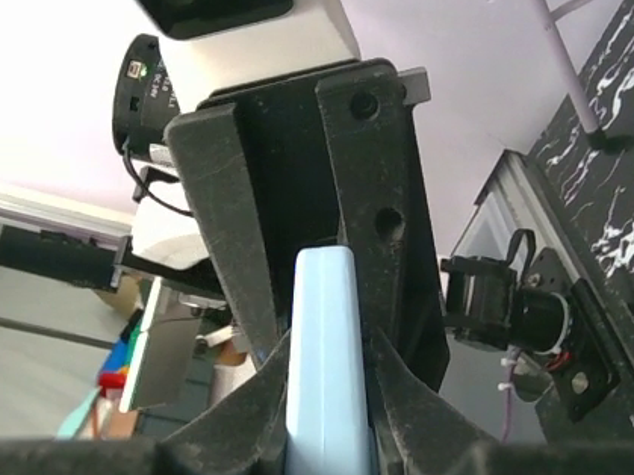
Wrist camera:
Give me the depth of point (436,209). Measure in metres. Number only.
0.889
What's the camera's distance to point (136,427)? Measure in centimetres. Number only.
250.5
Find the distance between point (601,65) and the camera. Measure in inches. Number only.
26.0
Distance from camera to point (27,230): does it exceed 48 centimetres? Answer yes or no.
Yes
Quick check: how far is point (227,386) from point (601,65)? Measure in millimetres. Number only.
2449
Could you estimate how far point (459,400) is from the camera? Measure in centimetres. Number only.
77.9
